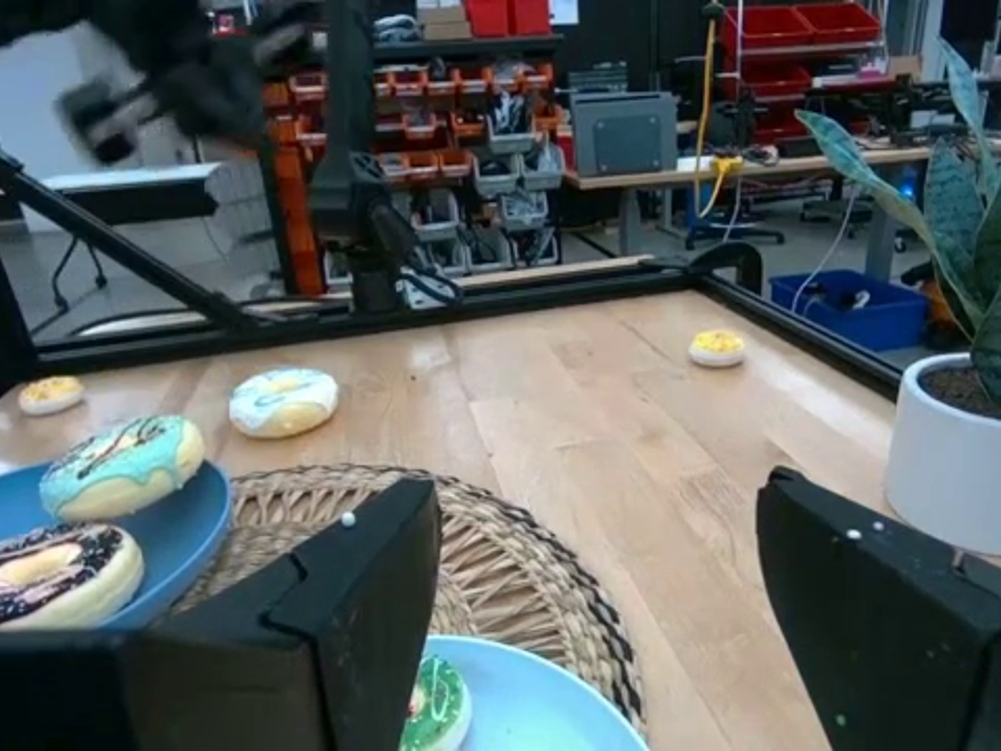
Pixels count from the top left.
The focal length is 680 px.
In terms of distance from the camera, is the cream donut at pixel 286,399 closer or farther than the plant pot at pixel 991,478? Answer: Farther.
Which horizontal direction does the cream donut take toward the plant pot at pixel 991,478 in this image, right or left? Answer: Right.
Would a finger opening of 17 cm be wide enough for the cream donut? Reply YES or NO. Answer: YES.
